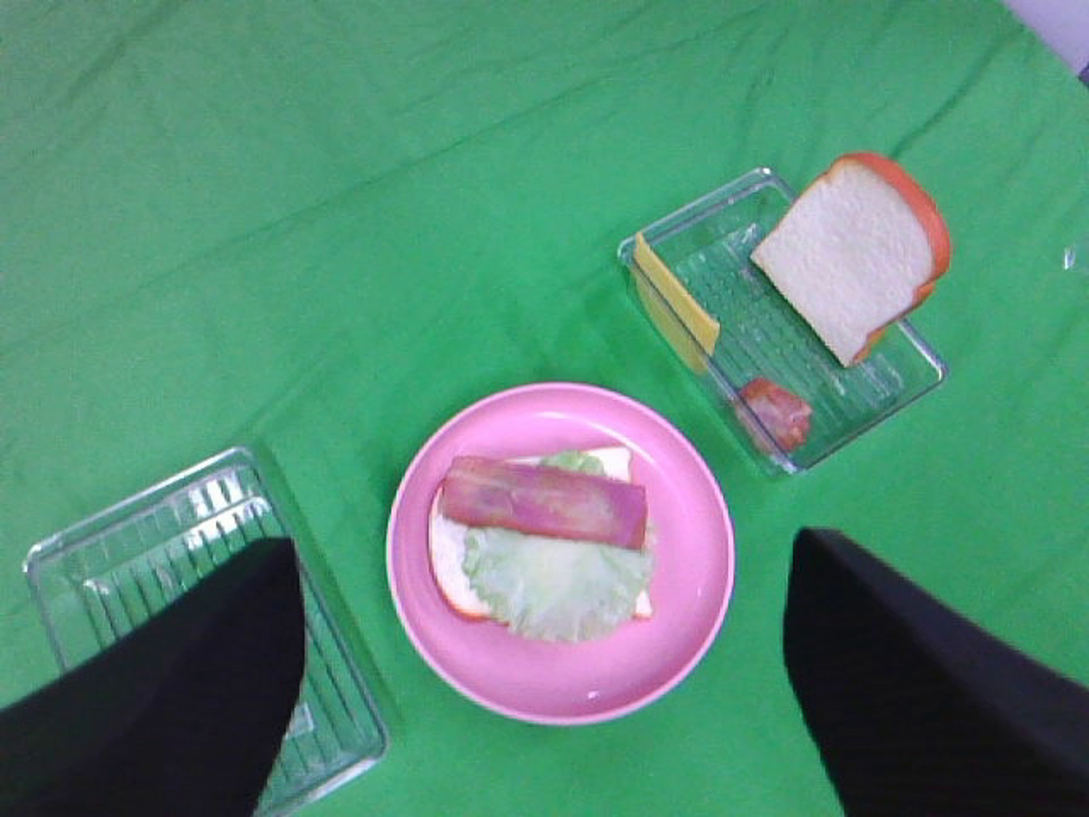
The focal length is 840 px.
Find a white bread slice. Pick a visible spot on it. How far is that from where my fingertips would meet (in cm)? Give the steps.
Where the fingertips would meet: at (540, 592), depth ≈ 12.1 cm
White bread slice: at (856, 254), depth ≈ 54.5 cm
Ahead = object depth - fingertip depth = 54.5 - 12.1 = 42.4 cm
Right of the fingertips ≈ 20.4 cm
Down from the fingertips ≈ -10.7 cm
Straight-line distance = sqrt(ahead^2 + right^2 + down^2) = sqrt(42.4^2 + 20.4^2 + (-10.7)^2) = 48.3 cm
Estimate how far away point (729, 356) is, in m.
0.599
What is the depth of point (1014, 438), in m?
0.588
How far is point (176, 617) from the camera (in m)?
0.093
